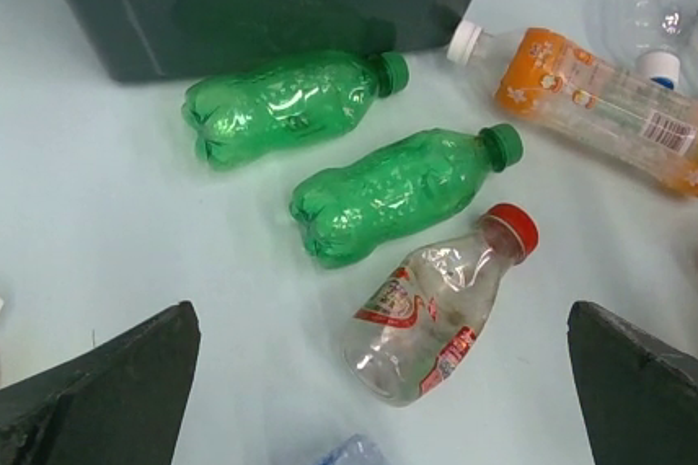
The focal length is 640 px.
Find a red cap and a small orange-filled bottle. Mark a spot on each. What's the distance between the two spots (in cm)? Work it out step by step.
Red cap: pixel (511, 217), depth ≈ 41.4 cm
Small orange-filled bottle: pixel (689, 144), depth ≈ 43.1 cm
Difference in the image plane ≈ 13.5 cm
Depth difference = 43.1 - 41.4 = 1.7 cm
Distance = √(difference in the image plane² + depth difference²) = √(13.5² + 1.7²) = 13.6 cm
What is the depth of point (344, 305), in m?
0.415
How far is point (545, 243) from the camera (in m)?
0.451
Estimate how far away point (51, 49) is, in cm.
45.5
